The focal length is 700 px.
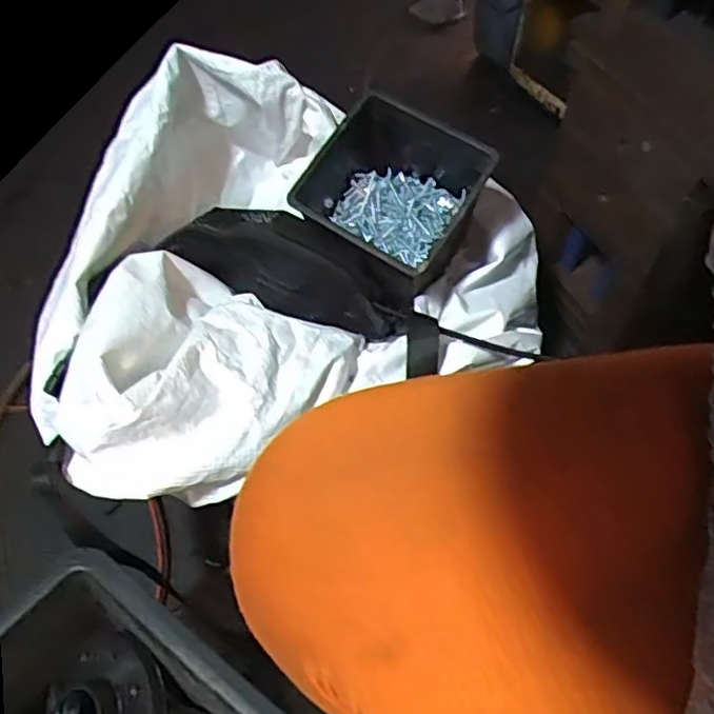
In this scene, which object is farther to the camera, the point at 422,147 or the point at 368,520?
the point at 422,147

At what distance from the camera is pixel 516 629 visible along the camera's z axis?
285 millimetres

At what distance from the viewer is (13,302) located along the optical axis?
960 mm

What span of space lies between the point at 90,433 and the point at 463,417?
10.48 inches

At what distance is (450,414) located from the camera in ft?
0.988

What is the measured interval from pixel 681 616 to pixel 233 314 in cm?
35.4

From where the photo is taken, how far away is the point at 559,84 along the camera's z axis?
0.987 meters

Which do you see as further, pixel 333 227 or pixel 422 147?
pixel 422 147

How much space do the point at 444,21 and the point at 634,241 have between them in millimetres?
1063

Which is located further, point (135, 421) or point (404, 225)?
point (404, 225)

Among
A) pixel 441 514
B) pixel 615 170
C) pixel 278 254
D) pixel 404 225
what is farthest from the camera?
pixel 615 170

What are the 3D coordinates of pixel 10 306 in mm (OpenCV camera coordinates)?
(-480, -69, 964)

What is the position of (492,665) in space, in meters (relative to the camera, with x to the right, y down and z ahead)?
(0.055, 0.125, 0.283)

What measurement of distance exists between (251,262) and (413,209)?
0.162m

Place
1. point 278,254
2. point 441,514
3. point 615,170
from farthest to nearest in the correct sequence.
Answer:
point 615,170 > point 278,254 > point 441,514

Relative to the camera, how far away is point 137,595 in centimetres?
44.9

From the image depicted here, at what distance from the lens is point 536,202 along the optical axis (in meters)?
0.834

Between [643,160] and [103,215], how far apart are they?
0.498 m

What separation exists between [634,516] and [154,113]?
465 mm

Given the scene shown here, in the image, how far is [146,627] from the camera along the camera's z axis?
44.0 centimetres

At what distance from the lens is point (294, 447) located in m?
0.298

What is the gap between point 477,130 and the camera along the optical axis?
1.184 metres

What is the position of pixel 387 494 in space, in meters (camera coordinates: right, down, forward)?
(0.012, 0.057, 0.287)
